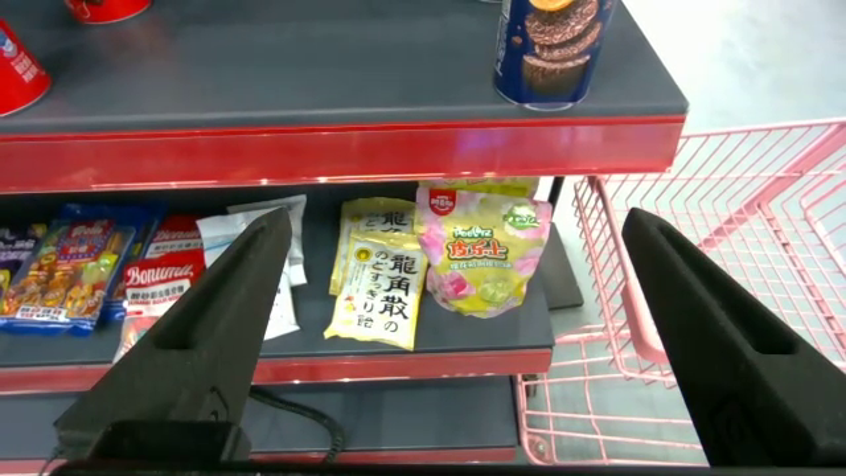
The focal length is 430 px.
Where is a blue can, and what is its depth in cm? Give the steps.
Pixel: (550, 28)
Edges: (497, 54), (598, 54)
Apparent span = 598 - 497 = 101 px
Real span ≈ 6.1 cm
Distance from the camera = focal length · real span / apparent span = 430 · 6.1 / 101 = 26.0 cm
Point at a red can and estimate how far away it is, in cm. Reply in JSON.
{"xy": [24, 79], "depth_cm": 30.1}
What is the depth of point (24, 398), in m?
0.97
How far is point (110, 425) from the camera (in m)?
0.06
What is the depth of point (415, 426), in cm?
94.0
